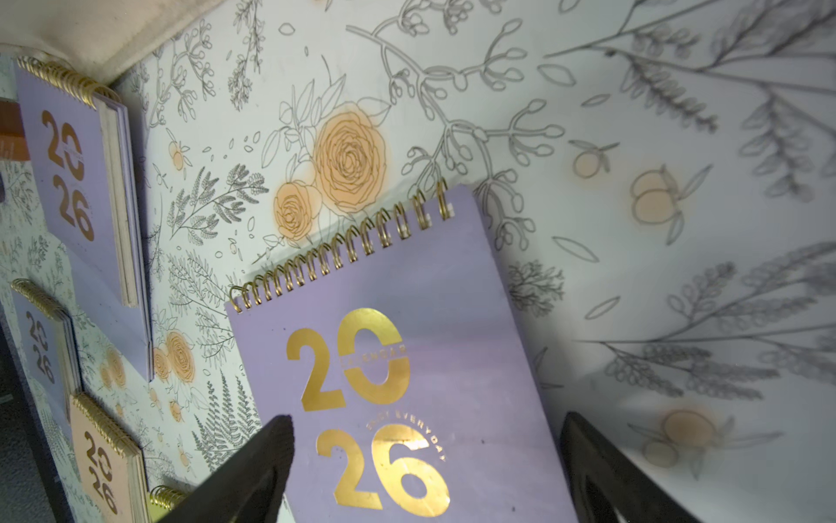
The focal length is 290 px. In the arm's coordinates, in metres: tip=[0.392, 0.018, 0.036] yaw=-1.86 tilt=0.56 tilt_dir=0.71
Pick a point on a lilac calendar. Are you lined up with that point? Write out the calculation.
Lilac calendar: pixel (384, 353)
Spot straight below the gripper: (441, 405)
Error right in the picture: about -0.025 m
Error up in the picture: about 0.013 m
Picture right, in the arm's axes = (cos(yaw), sin(yaw)) = (cos(-1.86), sin(-1.86)) = (-0.285, -0.958)
Picture up, in the arm's axes = (-sin(yaw), cos(yaw)) = (0.958, -0.285)
Move = error right * picture right + error up * picture up = -0.025 * (-0.285, -0.958) + 0.013 * (0.958, -0.285) = (0.020, 0.020) m
New position = tip + move = (0.392, 0.018) + (0.020, 0.020) = (0.412, 0.038) m
Distance to move = sqrt(0.020^2 + 0.020^2) = 0.028 m
Lined up (within 0.02 m)? 0.028 >= 0.02, so no
